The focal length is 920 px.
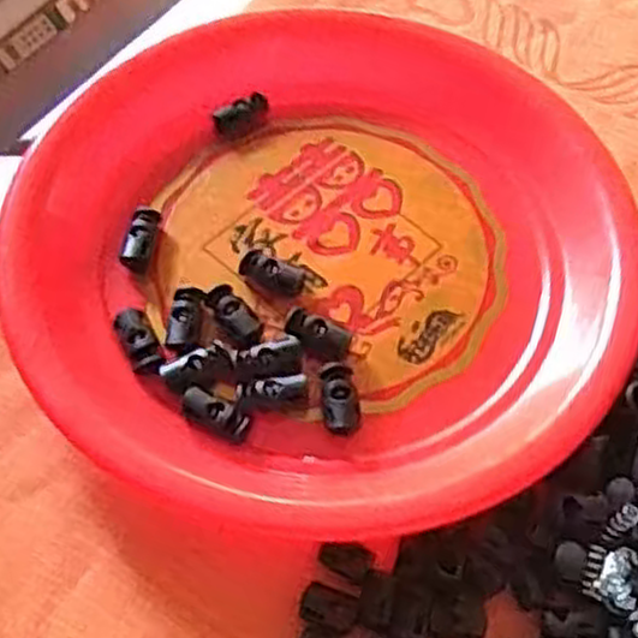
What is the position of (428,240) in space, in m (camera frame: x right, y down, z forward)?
(0.048, -0.034, 0.406)

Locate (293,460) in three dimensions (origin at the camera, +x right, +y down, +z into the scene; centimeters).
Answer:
(-0.9, 5.4, 35.3)

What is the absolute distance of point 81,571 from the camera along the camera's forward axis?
12.96 inches

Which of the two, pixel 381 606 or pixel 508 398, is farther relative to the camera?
pixel 508 398

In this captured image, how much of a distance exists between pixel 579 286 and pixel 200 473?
176mm

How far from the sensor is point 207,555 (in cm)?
32.8

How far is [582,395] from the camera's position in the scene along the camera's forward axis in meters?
0.348

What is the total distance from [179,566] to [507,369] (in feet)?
0.494

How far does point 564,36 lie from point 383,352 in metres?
0.222

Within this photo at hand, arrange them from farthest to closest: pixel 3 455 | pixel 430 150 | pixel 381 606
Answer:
1. pixel 430 150
2. pixel 3 455
3. pixel 381 606

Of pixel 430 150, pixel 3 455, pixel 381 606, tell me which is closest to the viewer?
pixel 381 606

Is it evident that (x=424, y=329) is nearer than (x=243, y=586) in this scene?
No

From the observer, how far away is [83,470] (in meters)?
0.345

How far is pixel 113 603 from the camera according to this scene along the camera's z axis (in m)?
0.324

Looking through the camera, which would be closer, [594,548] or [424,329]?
[594,548]

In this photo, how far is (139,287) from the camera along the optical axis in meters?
0.392

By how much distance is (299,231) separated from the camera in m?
0.407

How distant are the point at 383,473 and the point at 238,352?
0.074m

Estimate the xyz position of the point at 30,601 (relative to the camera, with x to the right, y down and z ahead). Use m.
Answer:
(-0.100, 0.098, 0.323)

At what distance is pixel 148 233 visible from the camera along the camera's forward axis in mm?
399

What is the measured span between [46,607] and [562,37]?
0.371m

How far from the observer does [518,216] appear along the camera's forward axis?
41.5cm
